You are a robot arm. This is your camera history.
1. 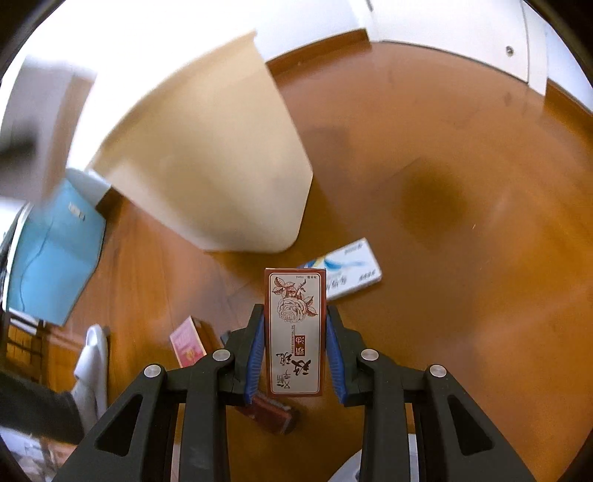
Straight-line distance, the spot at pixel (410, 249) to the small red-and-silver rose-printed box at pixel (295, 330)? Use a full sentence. The 3D distance between the spot at pixel (410, 249) and the small red-and-silver rose-printed box at pixel (295, 330) comes to 8.4 inches.
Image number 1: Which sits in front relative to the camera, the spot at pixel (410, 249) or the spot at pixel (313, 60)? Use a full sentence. Of the spot at pixel (410, 249) and the spot at pixel (313, 60), the shallower in depth is the spot at pixel (410, 249).
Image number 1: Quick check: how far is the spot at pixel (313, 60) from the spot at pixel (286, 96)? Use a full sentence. The spot at pixel (286, 96) lies at a distance from the spot at pixel (313, 60) of about 15.2 inches.
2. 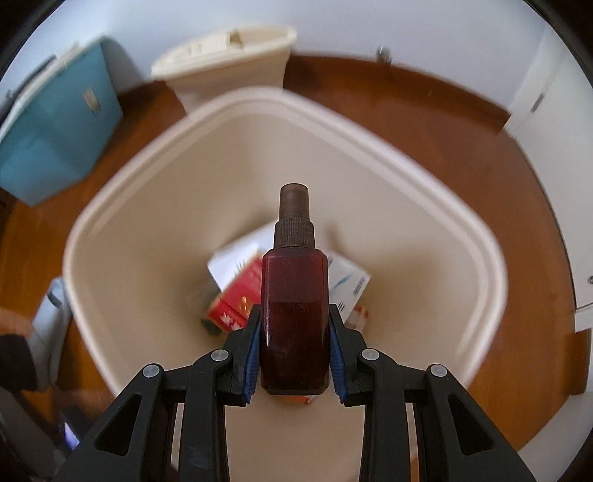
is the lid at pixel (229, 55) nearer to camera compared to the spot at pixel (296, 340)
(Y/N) N
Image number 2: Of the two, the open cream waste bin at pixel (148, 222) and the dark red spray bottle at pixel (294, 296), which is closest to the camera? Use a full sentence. Comparing the open cream waste bin at pixel (148, 222) with the dark red spray bottle at pixel (294, 296), the nearer to the camera is the dark red spray bottle.
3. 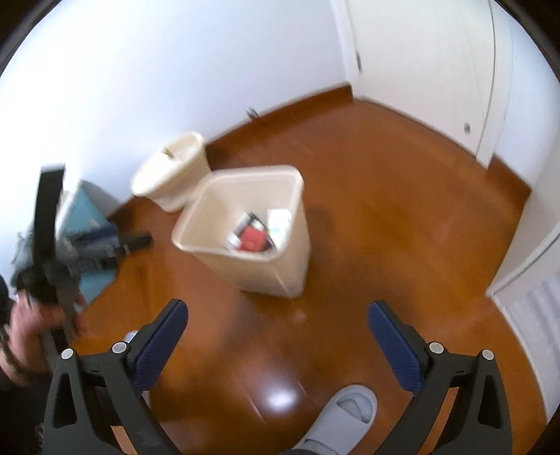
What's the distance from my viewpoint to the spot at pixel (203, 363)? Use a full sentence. From where the picture was taken, the spot at pixel (203, 363) is about 20.0 inches away.
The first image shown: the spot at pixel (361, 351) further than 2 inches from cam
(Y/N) Y
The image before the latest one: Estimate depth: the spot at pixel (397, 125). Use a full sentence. The camera sees the spot at pixel (397, 125) at a depth of 20.0 inches.
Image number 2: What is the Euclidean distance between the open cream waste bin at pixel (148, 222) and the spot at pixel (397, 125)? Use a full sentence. Between the open cream waste bin at pixel (148, 222) and the spot at pixel (397, 125), the distance is 23.3 inches.
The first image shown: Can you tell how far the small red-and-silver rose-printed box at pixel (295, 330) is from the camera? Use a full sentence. From the lens, the small red-and-silver rose-printed box at pixel (295, 330) is about 4.4 inches away.
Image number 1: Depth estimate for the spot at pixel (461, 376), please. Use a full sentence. The z-distance from the camera to the spot at pixel (461, 376) is 6.9 inches.
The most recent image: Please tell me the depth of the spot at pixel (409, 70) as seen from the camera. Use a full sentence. The spot at pixel (409, 70) sits 25.2 inches from the camera.
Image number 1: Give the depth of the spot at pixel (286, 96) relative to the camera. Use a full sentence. The estimated depth of the spot at pixel (286, 96) from the camera is 23.2 inches.
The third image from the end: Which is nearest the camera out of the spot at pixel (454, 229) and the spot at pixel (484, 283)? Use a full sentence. The nearer to the camera, of the spot at pixel (454, 229) and the spot at pixel (484, 283), is the spot at pixel (484, 283).
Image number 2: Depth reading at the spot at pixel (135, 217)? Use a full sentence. The spot at pixel (135, 217) appears at a camera distance of 7.0 inches.
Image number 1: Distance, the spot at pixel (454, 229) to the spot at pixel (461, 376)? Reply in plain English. Straight-line distance, the spot at pixel (454, 229) to the spot at pixel (461, 376): 7.2 inches.
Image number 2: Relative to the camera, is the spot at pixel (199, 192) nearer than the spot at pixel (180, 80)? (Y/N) Y
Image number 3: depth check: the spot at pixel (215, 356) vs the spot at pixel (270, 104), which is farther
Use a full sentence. Ranking the spot at pixel (215, 356) and the spot at pixel (270, 104) by depth, the farther comes out as the spot at pixel (270, 104).
